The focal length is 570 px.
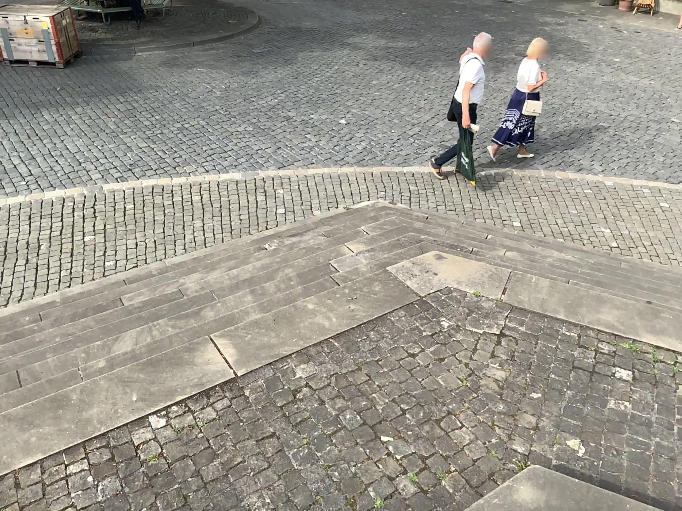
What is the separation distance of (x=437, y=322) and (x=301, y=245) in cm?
207

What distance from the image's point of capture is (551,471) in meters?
2.31

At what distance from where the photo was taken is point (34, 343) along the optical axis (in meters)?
3.68

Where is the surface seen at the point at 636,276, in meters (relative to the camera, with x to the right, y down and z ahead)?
(2.18, 0.15, 4.14)

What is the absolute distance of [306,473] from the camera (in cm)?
232

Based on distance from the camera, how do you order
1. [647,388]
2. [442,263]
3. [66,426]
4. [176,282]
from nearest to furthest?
[66,426], [647,388], [442,263], [176,282]

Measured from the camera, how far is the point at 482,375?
9.19 ft

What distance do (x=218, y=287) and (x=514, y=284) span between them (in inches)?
81.1

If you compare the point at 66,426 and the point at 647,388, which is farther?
the point at 647,388

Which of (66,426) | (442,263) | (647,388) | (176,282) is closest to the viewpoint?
(66,426)

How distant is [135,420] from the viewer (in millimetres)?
2533

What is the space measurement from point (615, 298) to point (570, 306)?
1.23 ft

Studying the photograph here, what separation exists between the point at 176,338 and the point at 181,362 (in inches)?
15.0

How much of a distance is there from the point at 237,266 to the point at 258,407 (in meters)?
2.25

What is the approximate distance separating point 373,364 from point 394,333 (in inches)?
11.2

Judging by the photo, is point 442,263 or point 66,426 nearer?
point 66,426

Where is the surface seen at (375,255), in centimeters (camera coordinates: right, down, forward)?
(29, 0, 416)

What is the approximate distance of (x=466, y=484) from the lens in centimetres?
229

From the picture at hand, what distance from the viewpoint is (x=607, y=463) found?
2.36 m

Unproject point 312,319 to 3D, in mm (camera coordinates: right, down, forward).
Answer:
(-129, 349, 3148)

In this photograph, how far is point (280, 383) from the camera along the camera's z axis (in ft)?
9.04

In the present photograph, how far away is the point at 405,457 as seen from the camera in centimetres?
240
